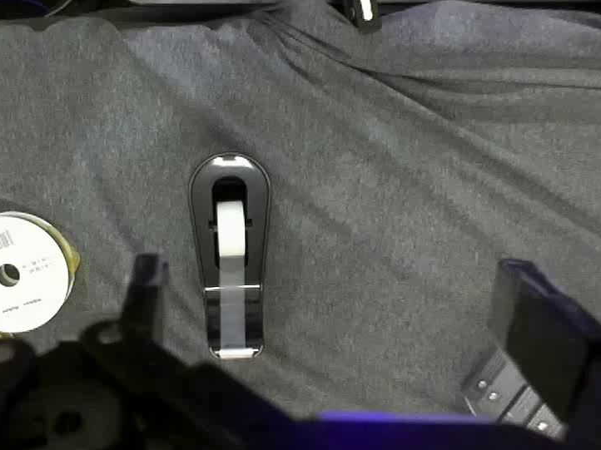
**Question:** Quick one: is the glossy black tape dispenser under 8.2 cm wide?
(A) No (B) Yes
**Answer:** B

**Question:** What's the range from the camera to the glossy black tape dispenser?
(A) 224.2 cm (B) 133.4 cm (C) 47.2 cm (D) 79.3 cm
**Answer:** C

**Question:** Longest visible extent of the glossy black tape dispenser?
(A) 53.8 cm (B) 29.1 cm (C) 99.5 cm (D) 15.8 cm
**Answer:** D

